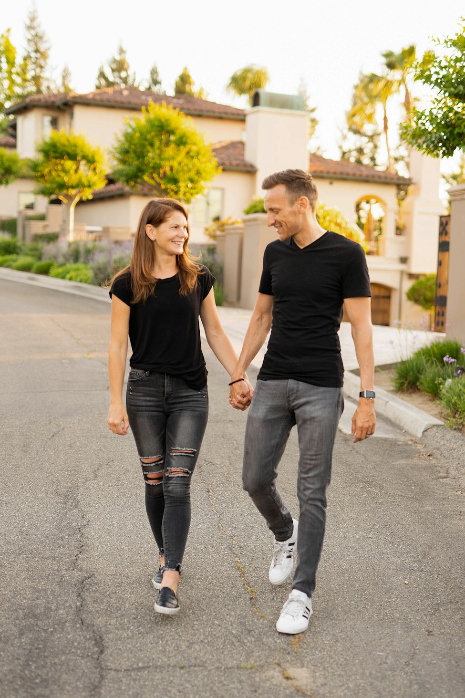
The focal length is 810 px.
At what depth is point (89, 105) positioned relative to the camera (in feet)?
123

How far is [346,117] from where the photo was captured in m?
67.9

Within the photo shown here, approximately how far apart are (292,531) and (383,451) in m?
3.32

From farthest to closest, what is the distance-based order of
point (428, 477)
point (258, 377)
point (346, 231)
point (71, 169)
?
point (71, 169), point (346, 231), point (428, 477), point (258, 377)

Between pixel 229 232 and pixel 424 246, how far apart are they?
14.8m

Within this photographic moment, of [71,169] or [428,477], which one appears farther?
[71,169]

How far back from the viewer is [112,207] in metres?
35.6

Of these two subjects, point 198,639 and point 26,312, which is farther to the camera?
point 26,312

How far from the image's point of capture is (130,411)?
13.6ft

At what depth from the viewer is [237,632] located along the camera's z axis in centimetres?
374

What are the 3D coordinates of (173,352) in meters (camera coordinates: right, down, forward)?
(-0.30, 0.02, 4.11)

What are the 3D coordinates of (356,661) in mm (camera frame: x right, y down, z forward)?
(539, 1350, 3498)

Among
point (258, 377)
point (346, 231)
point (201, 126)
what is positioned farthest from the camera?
point (201, 126)

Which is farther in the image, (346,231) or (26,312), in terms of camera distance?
(346,231)

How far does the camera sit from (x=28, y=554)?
468 centimetres

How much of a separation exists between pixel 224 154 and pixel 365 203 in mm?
23714

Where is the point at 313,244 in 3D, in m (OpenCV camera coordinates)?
(0.40, -0.51, 4.00)

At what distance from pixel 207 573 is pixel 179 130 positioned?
2387 cm

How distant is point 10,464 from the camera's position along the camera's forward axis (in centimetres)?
659

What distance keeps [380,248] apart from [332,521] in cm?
2912

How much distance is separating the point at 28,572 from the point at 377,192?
3572 centimetres

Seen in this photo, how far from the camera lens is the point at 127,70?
78.6m

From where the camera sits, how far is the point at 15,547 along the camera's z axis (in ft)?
15.8
